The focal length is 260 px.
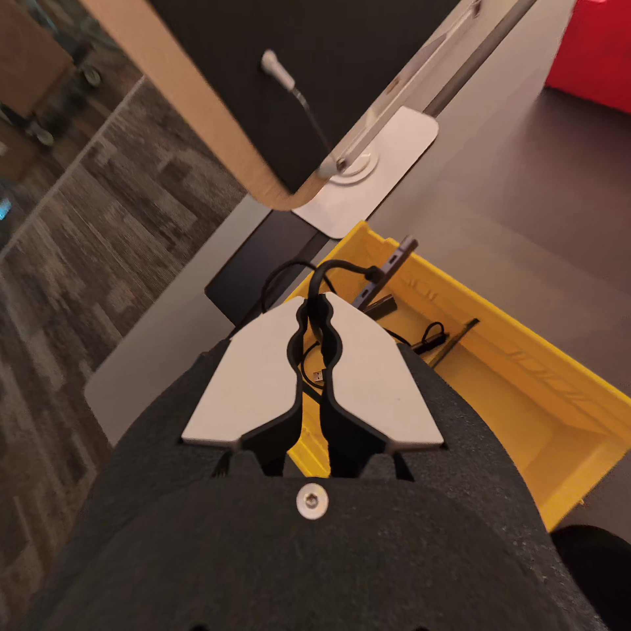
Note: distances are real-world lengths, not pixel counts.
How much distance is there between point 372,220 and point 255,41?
23.9 cm

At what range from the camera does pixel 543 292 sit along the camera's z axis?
0.300 metres

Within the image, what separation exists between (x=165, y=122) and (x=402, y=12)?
2108mm

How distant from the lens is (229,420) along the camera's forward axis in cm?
6.8

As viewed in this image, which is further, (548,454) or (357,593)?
(548,454)

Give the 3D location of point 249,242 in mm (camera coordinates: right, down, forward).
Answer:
(-107, -119, 429)

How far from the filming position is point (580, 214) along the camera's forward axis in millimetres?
307

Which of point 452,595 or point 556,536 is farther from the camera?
point 556,536

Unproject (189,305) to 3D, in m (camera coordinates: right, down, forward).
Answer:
(-0.207, -0.016, 0.435)

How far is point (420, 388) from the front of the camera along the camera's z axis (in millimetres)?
78

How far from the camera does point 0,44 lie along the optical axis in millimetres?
1610

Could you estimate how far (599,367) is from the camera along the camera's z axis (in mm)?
270

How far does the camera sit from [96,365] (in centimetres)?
144.1

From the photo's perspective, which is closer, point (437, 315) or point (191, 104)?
point (191, 104)

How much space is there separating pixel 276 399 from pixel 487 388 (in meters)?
0.301

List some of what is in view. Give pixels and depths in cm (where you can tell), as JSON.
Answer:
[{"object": "yellow bin", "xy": [512, 382], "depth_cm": 28.4}, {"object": "grey hub", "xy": [394, 260], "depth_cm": 20.5}, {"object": "black cable", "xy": [335, 263]}]

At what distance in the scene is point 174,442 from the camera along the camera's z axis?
62 mm

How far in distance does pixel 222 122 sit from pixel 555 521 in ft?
1.338
